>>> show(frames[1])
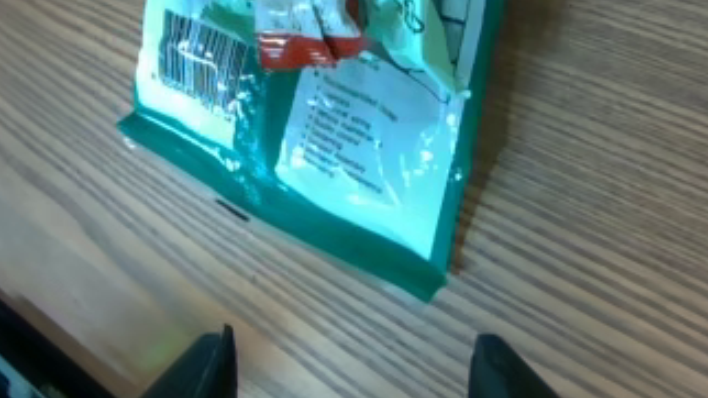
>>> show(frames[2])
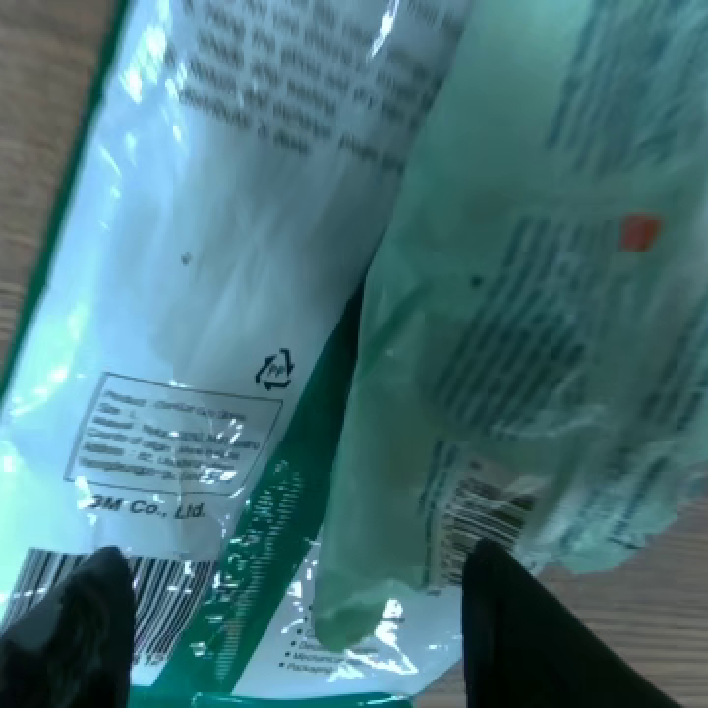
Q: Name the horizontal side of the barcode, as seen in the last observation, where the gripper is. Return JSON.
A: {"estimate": "left"}
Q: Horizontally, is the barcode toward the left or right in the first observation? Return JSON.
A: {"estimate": "left"}
